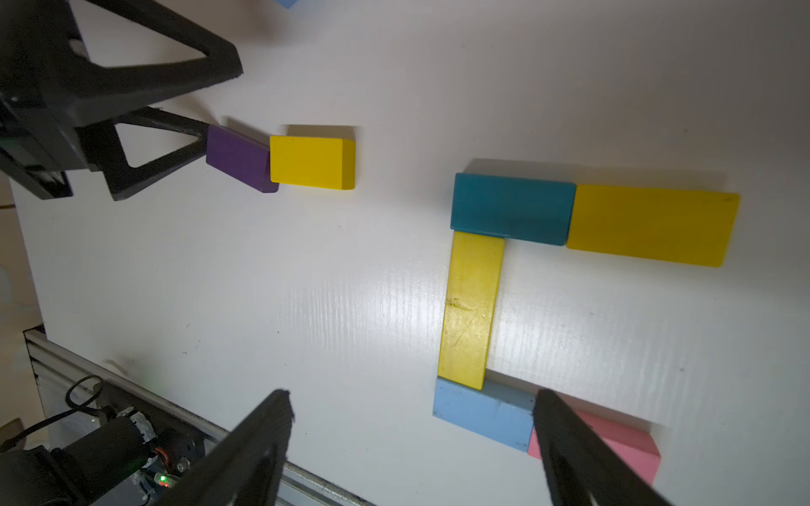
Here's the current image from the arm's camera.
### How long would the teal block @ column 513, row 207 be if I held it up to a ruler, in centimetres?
5.9

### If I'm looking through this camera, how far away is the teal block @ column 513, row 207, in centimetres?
14.8

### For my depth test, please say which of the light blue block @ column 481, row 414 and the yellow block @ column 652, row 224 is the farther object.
light blue block

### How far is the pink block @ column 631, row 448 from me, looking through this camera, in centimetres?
15.0

